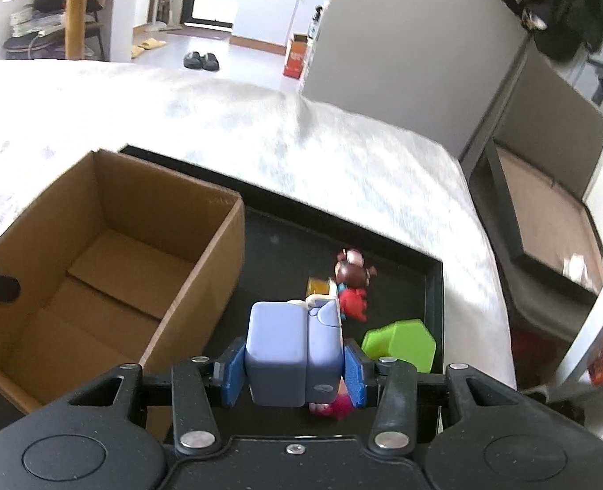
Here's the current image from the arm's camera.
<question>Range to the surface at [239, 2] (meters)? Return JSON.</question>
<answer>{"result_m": 2.129}</answer>
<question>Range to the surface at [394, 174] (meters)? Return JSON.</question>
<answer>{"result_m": 0.536}</answer>
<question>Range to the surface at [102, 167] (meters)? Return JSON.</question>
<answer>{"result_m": 0.243}</answer>
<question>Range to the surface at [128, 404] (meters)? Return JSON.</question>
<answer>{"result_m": 0.064}</answer>
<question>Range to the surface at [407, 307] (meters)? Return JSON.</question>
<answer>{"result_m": 0.342}</answer>
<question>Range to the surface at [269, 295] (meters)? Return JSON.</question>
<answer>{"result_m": 0.307}</answer>
